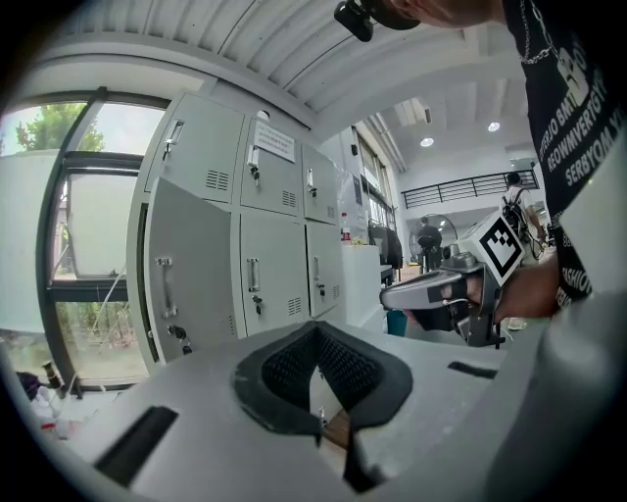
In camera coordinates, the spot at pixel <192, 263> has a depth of 27cm.
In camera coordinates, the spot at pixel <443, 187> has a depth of 426cm.
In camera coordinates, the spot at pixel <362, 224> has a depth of 219cm.
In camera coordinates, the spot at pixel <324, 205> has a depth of 79cm.
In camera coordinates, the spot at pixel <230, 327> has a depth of 38cm.
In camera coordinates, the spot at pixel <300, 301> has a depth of 61cm.
